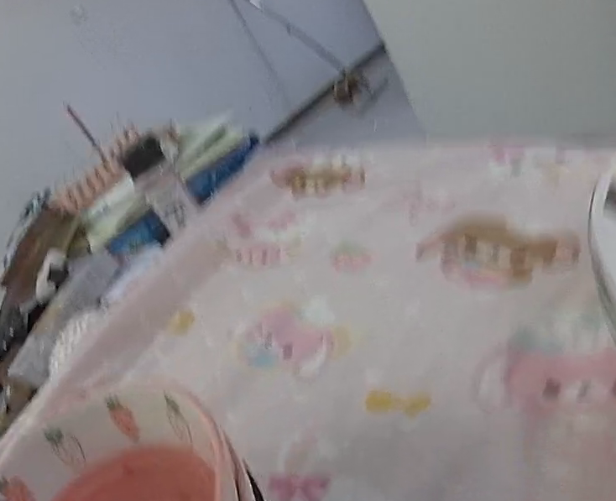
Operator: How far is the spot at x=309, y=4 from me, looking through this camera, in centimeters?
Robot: about 319.4 centimeters
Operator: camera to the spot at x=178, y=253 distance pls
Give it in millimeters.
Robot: about 395 millimeters
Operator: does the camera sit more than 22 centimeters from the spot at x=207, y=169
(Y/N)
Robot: Y
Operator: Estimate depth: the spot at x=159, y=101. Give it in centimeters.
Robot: about 256.6 centimeters
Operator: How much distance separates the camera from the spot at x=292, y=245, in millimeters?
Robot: about 374 millimeters
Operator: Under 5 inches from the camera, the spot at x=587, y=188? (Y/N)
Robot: N
